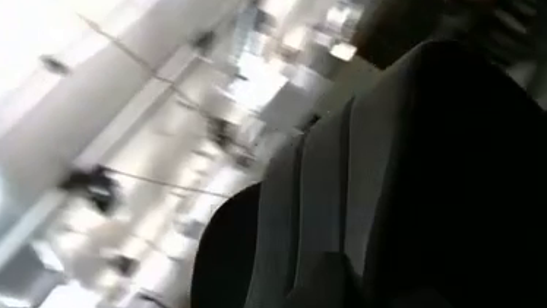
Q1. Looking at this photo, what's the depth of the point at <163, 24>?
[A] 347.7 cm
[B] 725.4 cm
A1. A

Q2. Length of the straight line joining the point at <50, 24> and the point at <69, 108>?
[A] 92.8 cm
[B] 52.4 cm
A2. B

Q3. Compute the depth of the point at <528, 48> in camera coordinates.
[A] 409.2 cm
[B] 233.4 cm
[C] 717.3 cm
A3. A

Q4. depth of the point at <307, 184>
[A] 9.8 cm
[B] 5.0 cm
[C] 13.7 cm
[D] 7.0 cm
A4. C

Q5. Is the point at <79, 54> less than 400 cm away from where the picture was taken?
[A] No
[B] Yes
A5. B

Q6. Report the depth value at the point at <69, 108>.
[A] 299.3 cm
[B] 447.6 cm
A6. A

